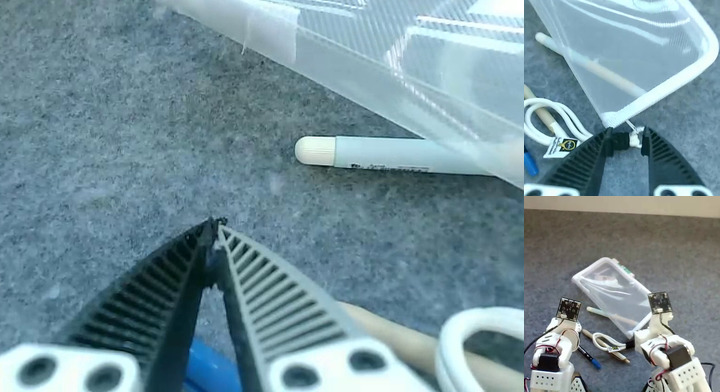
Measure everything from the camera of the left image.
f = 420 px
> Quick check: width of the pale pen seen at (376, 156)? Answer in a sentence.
Width-wise, the pale pen seen at (376, 156) comes in at 1.3 cm.
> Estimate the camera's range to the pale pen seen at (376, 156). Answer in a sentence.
From where the picture was taken, the pale pen seen at (376, 156) is about 17.8 cm away.
